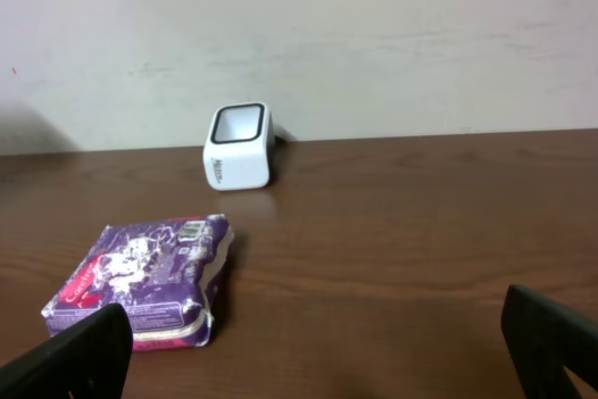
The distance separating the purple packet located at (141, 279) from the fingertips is 9 in.
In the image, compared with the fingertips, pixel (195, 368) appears lower.
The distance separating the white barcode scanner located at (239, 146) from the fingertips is 16 in.
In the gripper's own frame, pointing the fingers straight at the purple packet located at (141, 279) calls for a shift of 5 in left and 4 in down.
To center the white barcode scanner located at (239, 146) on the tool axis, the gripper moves 4 in left and 3 in down.
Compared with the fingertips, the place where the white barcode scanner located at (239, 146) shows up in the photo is higher.
